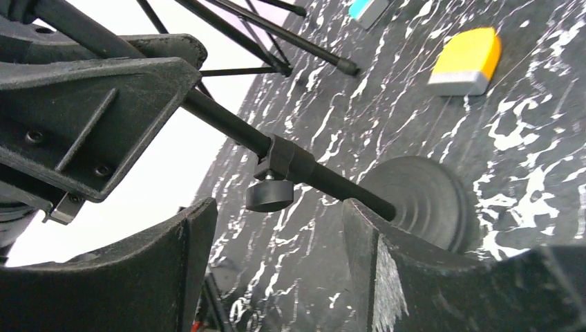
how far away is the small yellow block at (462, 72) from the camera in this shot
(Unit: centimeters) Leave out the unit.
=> 23.9
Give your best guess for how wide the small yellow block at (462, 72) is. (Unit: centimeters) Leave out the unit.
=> 4.5
